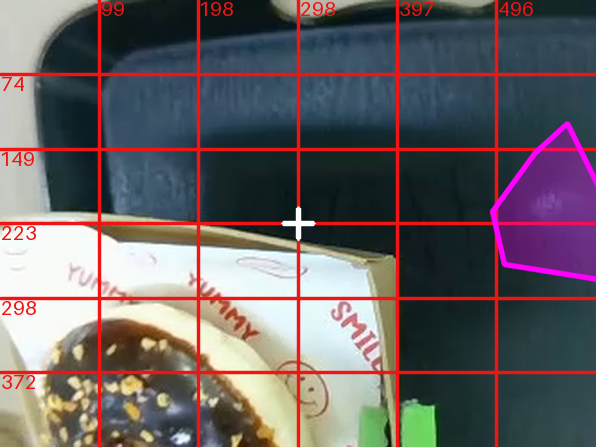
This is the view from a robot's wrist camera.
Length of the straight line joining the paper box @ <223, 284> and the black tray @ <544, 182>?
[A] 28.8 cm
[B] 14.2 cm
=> B
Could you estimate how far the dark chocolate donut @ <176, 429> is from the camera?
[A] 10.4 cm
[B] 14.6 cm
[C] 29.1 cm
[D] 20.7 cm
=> B
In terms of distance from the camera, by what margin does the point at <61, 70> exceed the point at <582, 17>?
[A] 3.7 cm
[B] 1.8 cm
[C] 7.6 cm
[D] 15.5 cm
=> A
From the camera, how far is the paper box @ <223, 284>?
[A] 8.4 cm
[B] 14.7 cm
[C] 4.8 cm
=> B
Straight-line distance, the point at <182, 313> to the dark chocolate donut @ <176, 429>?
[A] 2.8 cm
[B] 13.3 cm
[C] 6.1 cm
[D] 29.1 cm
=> A
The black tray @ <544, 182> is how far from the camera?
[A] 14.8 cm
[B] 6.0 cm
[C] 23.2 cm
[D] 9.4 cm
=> C
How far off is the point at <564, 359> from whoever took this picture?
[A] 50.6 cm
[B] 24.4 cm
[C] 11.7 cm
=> B
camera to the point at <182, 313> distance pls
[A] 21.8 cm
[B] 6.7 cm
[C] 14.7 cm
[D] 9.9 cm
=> C
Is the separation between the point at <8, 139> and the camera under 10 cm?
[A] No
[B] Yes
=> A
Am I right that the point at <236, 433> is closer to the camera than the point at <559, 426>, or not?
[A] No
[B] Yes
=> B
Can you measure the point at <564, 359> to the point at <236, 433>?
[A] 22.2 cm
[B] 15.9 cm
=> B
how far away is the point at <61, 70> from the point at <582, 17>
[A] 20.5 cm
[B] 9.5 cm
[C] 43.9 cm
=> A
